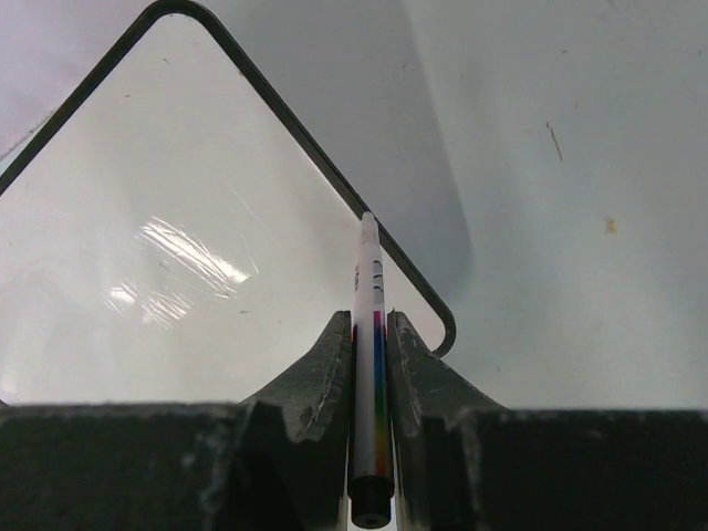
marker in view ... yes
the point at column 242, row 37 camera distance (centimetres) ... 43.1
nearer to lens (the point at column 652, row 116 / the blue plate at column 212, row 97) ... can't see any blue plate
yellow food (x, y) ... can't see any yellow food
